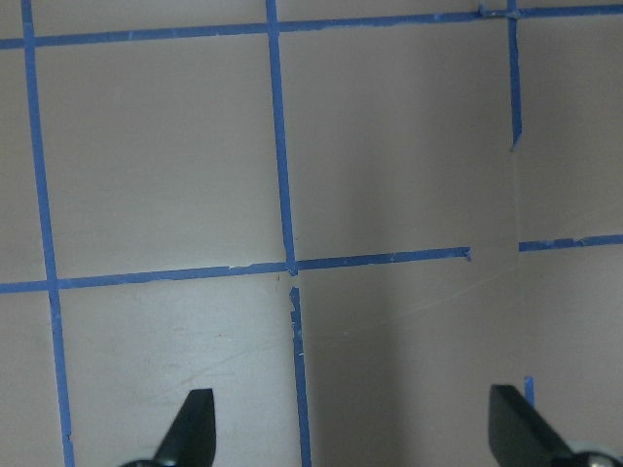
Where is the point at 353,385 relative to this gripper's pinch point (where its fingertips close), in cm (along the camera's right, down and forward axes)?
(2.9, 9.8, 30.7)

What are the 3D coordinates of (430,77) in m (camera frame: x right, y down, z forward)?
(0.118, -0.160, 0.457)

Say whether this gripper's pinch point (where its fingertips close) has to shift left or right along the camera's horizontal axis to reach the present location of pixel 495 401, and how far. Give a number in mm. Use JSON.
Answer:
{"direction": "right", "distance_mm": 44}

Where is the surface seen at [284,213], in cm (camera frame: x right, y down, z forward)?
(-3.0, -2.2, 45.7)

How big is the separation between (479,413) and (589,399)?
0.120m

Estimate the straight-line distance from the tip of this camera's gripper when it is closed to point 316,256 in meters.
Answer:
0.302

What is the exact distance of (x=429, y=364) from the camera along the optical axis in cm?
46.9

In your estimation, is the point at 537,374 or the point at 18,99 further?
the point at 537,374

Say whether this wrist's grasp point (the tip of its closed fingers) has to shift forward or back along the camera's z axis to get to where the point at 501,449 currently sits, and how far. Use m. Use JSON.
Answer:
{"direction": "back", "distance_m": 0.025}

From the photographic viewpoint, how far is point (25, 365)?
452 mm

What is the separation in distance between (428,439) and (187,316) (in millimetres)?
282

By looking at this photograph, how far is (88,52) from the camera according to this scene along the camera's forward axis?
0.442 m

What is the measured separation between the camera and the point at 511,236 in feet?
1.532

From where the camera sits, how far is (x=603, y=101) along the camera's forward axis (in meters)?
0.465

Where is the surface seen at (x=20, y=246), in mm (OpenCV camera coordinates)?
(-291, 11, 447)

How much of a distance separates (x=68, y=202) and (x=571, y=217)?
512 millimetres

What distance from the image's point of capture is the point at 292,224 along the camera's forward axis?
458mm

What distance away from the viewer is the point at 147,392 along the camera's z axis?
0.459m

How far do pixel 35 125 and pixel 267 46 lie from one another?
0.792ft

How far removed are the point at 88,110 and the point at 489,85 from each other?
40.2 cm

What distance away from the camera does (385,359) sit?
467mm

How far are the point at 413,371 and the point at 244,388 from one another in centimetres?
17.5

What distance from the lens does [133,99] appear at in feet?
1.463
